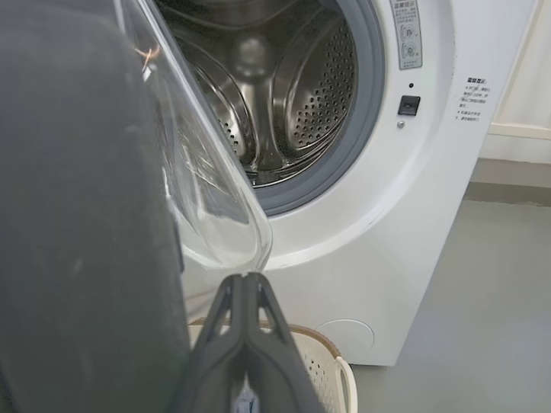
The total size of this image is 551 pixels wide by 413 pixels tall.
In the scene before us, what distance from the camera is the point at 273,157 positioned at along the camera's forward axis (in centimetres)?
81.2

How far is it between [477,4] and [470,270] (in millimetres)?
737

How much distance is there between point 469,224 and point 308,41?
0.788m

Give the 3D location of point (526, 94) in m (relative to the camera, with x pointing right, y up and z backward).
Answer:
(0.841, 0.373, -1.285)

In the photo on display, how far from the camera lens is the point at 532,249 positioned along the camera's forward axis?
3.476 feet

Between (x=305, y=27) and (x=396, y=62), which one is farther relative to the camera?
(x=305, y=27)

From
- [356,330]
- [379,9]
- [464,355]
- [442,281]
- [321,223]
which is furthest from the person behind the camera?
[442,281]

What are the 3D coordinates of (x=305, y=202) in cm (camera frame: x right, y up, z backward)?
(4.1, 0.4, -49.7)

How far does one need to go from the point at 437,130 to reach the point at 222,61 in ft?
1.480

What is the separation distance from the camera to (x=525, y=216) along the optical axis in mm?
1238

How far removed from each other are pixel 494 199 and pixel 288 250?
1094mm

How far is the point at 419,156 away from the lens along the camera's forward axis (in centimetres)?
45.7

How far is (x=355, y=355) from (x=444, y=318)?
272 mm

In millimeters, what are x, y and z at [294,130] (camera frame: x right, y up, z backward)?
(41, 156, -788)

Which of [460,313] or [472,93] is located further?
[460,313]

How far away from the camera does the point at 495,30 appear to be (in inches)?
14.99

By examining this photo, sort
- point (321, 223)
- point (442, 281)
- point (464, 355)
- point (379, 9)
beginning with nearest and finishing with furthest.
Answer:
1. point (379, 9)
2. point (321, 223)
3. point (464, 355)
4. point (442, 281)

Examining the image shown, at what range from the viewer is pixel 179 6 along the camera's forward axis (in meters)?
0.659

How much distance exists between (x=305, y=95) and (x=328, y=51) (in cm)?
9.0

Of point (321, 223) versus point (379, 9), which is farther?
point (321, 223)

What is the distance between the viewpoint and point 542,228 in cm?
117.8

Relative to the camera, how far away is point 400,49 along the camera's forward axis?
404 millimetres

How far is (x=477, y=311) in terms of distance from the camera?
815 millimetres
